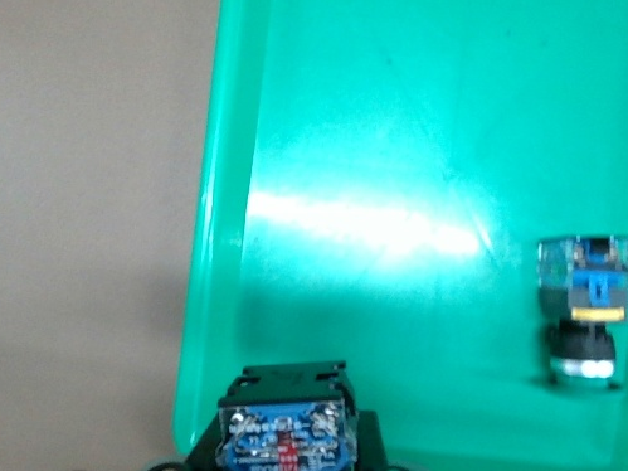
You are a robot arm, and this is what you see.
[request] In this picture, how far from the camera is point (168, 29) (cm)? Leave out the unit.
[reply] 27.1
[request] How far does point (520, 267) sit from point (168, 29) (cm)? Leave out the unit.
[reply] 22.9
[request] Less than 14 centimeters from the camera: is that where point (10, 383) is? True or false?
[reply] false
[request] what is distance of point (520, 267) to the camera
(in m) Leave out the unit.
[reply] 0.257
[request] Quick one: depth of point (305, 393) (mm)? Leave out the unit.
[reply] 135
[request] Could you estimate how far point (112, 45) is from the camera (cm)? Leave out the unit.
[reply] 27.2
